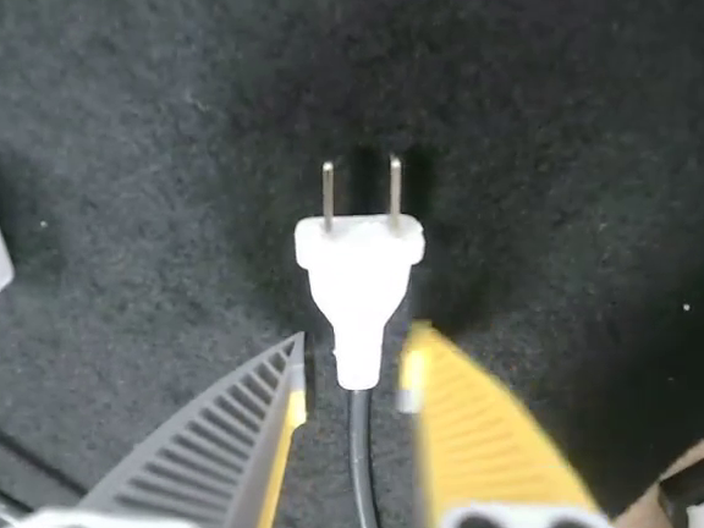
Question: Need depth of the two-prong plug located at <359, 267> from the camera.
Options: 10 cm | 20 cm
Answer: 10 cm

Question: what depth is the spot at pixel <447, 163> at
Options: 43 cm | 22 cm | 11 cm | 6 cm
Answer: 11 cm

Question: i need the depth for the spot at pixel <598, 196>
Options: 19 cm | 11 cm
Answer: 11 cm

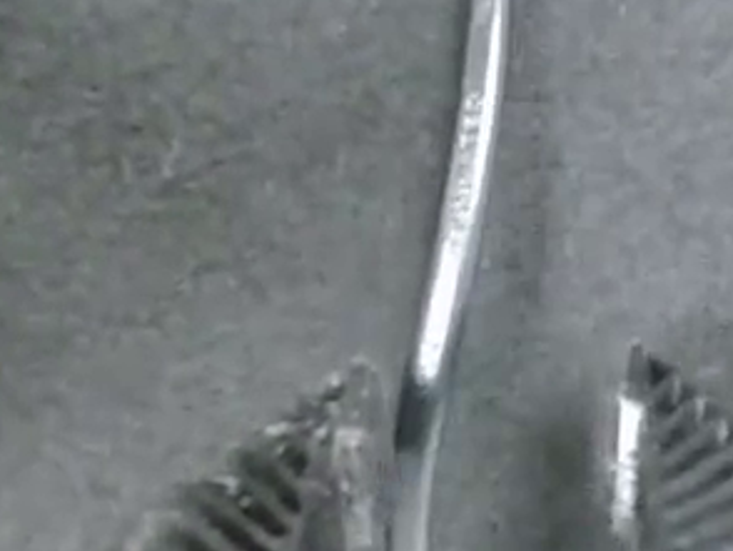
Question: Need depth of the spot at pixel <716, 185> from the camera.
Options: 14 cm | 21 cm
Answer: 14 cm

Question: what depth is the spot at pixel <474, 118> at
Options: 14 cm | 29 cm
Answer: 14 cm

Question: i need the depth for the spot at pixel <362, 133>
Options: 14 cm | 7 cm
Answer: 14 cm

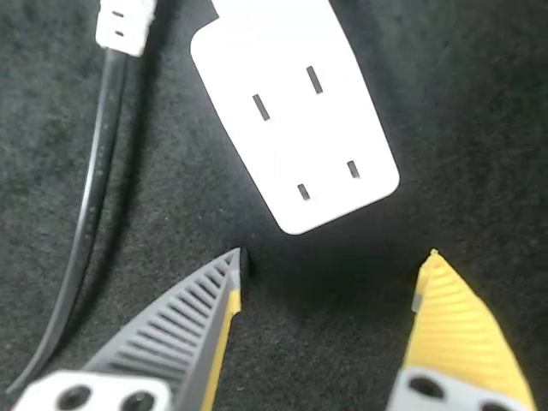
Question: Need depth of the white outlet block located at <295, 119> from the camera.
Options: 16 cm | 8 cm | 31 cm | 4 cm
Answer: 8 cm

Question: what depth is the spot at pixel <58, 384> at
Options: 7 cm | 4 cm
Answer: 7 cm

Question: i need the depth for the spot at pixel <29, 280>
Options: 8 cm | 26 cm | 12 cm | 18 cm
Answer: 12 cm

